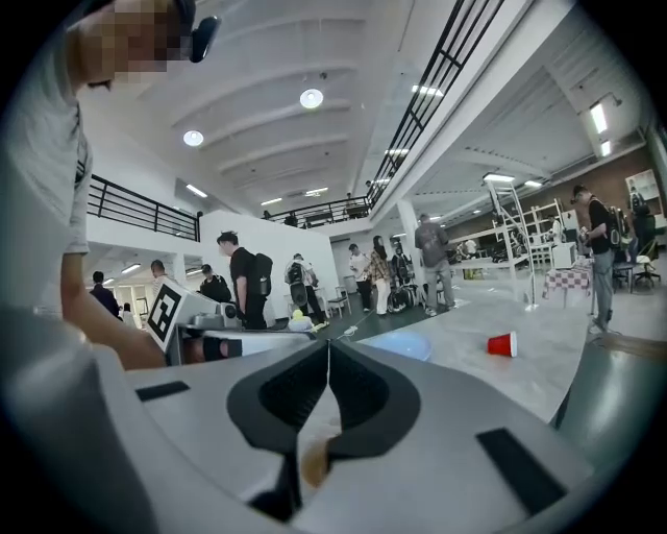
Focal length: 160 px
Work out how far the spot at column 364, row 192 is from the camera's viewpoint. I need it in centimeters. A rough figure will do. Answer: About 617 cm.
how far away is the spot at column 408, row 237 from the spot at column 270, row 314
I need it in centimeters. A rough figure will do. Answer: They're about 383 cm apart.
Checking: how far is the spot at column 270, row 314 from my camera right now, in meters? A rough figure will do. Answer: Maybe 3.85 m.
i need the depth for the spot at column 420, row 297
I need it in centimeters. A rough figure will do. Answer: It's roughly 281 cm from the lens.
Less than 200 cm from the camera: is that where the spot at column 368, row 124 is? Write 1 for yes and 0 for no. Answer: 0
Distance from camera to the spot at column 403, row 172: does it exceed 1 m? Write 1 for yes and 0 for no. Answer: 1
